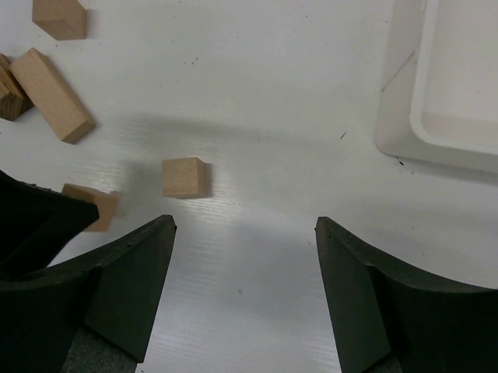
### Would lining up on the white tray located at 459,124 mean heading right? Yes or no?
Yes.

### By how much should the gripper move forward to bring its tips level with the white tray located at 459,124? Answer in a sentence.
The forward offset of the white tray located at 459,124 from the gripper's fingertips along the gripper's pointing direction is 0.126m.

